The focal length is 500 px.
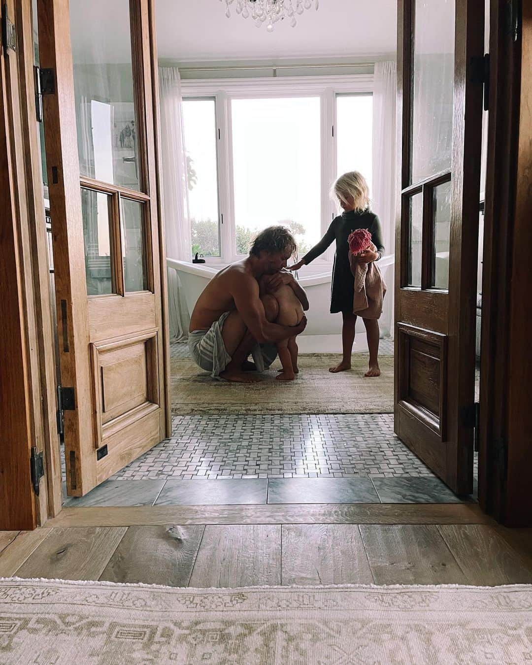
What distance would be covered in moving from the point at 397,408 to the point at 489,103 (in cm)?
115

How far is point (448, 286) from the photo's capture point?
4.97 ft

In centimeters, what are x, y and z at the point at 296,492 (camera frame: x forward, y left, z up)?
(154, -9, -49)

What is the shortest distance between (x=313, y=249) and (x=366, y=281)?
1.86ft

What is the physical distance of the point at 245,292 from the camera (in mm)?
2947

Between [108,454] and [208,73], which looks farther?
[208,73]

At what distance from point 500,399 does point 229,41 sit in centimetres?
455

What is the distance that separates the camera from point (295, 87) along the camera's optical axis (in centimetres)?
513

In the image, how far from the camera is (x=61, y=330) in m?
1.45

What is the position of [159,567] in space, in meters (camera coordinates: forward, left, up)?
(1.14, 0.24, -0.53)

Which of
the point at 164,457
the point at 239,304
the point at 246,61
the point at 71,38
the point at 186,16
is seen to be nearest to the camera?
the point at 71,38

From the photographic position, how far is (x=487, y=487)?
1385 mm

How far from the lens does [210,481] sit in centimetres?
164

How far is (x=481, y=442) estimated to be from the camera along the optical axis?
4.62ft

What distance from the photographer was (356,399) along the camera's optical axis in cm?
264

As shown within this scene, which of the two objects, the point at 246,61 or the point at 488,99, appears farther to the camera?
the point at 246,61

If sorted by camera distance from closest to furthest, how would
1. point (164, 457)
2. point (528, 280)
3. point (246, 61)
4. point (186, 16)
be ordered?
1. point (528, 280)
2. point (164, 457)
3. point (186, 16)
4. point (246, 61)

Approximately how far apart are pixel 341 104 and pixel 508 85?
14.2ft

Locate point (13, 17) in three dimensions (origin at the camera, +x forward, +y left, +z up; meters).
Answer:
(1.26, 0.63, 0.79)

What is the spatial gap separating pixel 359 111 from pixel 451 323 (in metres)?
4.38

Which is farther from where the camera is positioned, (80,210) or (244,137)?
(244,137)

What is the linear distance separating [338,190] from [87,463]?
94.9 inches

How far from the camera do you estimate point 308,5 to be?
12.9 feet
